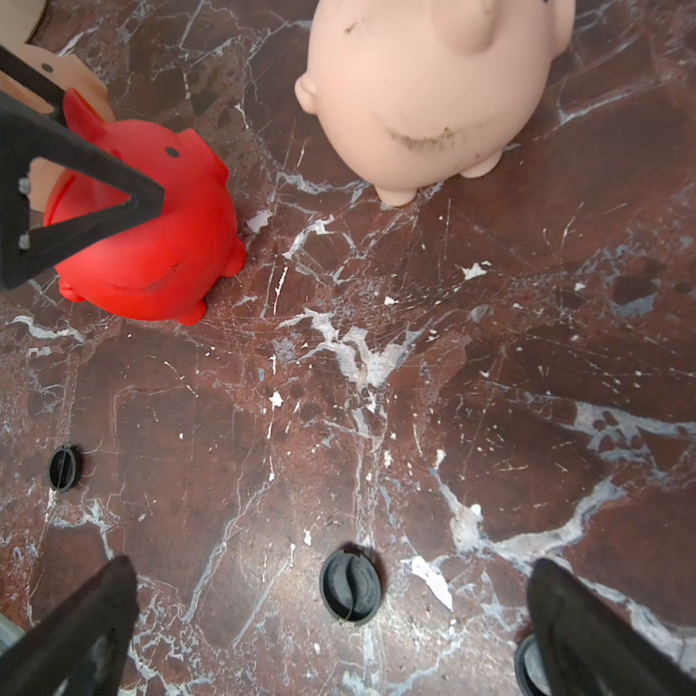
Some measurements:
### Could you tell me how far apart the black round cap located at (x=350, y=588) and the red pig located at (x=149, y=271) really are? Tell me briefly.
Roughly 8.0 inches in a straight line.

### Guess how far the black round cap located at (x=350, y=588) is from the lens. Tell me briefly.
Roughly 8.7 inches from the viewpoint.

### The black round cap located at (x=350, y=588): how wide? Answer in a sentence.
I'd estimate 1.4 inches.

